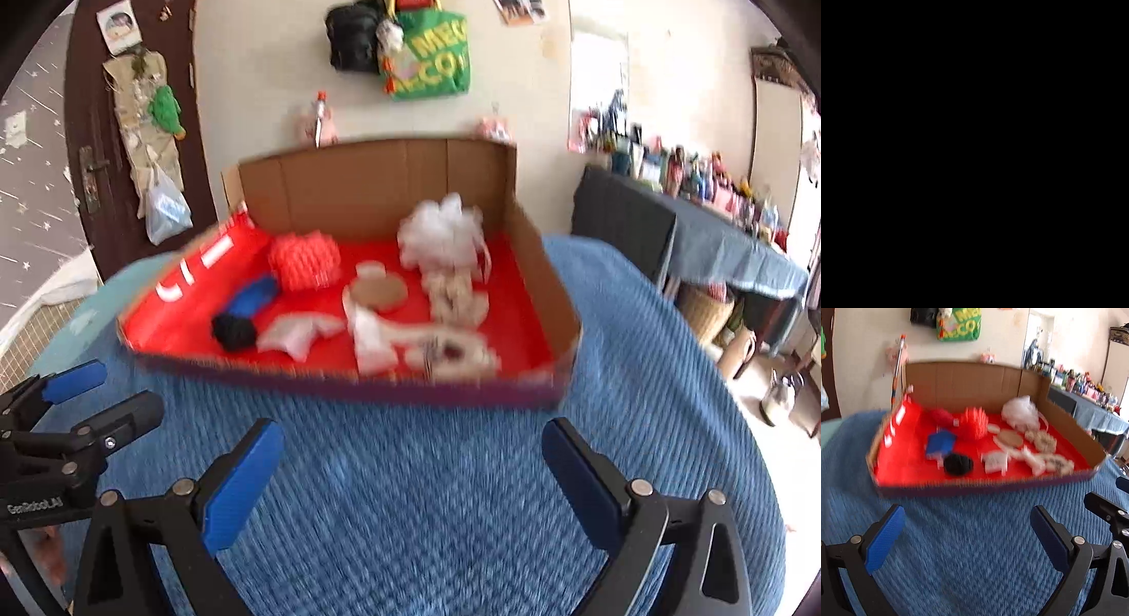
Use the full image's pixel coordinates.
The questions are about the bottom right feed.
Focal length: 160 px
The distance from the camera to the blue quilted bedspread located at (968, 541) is 15.0 centimeters.
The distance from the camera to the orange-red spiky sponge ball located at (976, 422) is 24.8 centimeters.
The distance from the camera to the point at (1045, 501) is 20.3 centimeters.
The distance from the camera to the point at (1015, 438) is 30.2 centimeters.
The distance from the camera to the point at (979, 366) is 31.1 centimeters.
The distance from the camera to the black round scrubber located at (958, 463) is 20.2 centimeters.
